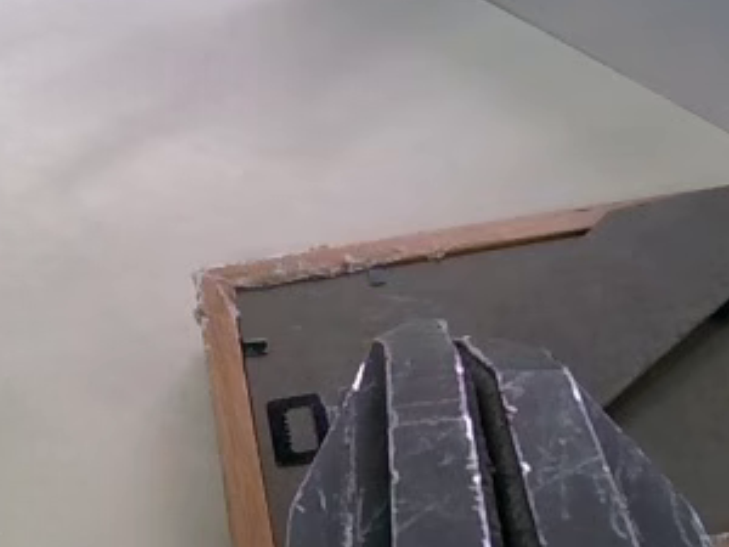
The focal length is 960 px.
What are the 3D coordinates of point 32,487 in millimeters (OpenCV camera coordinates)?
(-75, 48, 215)

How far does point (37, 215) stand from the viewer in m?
0.282

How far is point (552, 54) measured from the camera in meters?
0.341

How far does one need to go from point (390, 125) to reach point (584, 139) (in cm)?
6.2

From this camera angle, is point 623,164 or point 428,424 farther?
point 623,164

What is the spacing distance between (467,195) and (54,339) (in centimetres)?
12.3

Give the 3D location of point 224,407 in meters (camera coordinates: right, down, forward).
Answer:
(-0.030, 0.029, 0.207)

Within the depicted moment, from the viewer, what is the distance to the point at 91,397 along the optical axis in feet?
0.762

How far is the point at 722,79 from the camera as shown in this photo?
12.83 inches

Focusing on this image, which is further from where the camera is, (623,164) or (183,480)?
(623,164)

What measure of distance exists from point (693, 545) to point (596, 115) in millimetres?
262

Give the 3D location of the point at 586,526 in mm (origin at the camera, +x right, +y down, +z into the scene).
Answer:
(16, 18, 66)

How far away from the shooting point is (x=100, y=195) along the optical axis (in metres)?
0.288

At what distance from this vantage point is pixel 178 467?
217 millimetres

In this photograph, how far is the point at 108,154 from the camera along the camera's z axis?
0.302 metres

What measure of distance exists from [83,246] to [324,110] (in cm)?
9.2

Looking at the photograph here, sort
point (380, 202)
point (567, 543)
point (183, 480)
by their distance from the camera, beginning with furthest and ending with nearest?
point (380, 202)
point (183, 480)
point (567, 543)

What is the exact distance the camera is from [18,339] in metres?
0.247

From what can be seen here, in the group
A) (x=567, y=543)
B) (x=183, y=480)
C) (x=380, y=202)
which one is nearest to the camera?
(x=567, y=543)

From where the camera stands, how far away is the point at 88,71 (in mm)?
334

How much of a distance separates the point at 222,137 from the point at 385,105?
0.054 m

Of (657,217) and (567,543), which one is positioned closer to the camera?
(567,543)

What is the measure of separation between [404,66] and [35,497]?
19.4cm
